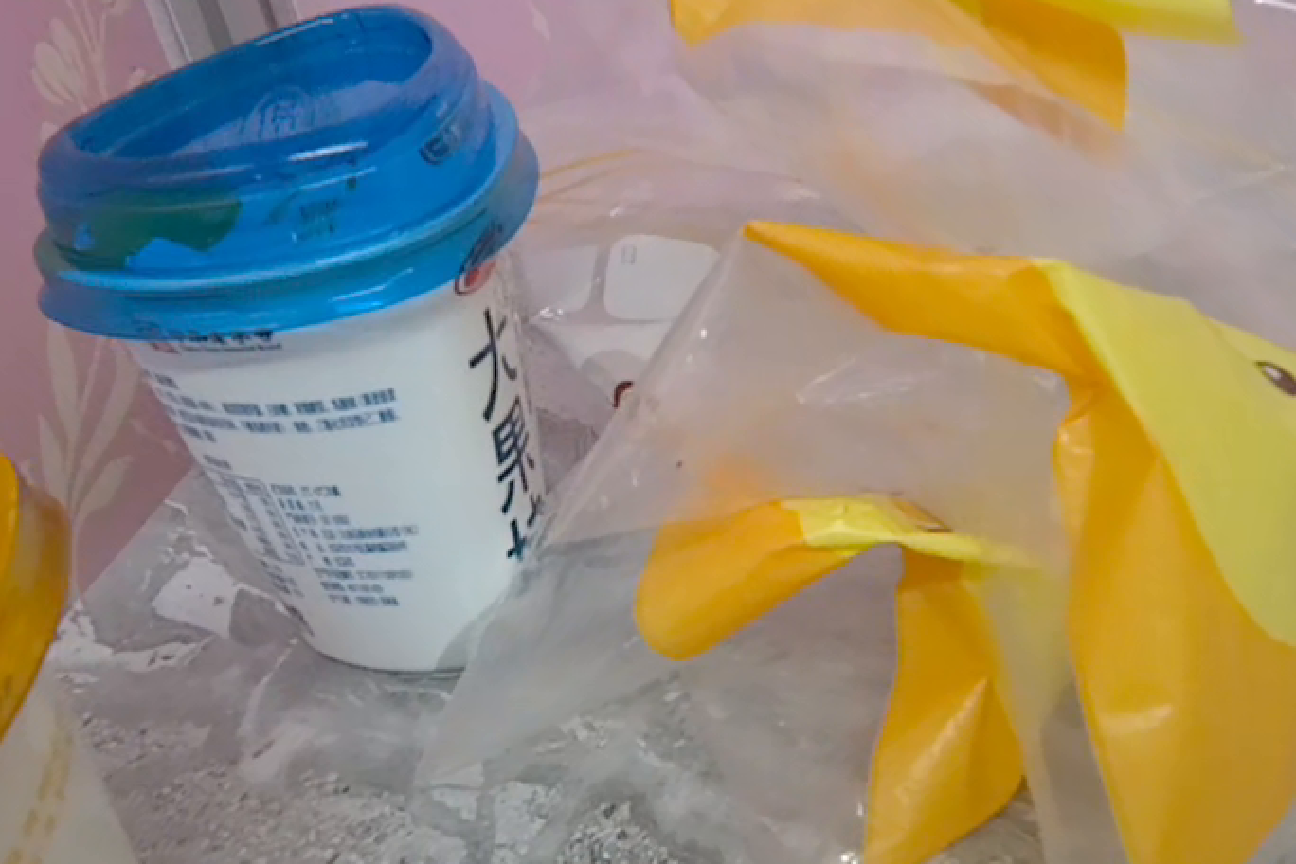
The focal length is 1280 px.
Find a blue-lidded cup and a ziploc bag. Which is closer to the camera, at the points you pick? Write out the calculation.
Blue-lidded cup: at (288, 205), depth ≈ 21.6 cm
Ziploc bag: at (1160, 395), depth ≈ 16.1 cm
Depths: 16.1 < 21.6
Closer to the camera: ziploc bag
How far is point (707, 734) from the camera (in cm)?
25.4
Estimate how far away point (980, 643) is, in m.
0.205
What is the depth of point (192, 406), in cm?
24.8
